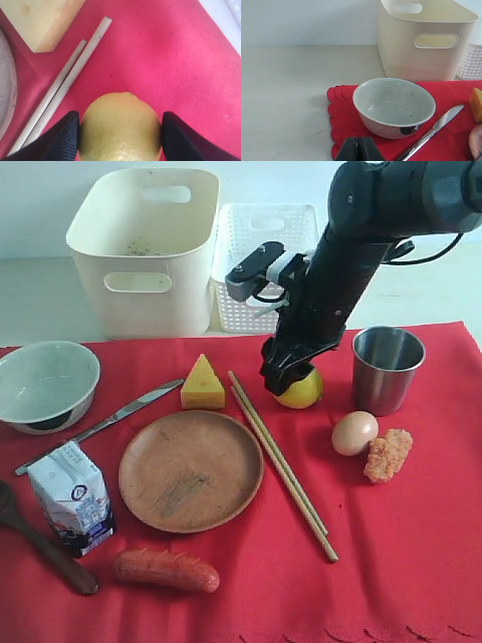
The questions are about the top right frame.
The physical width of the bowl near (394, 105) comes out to eleven centimetres.
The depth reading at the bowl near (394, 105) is forty centimetres.
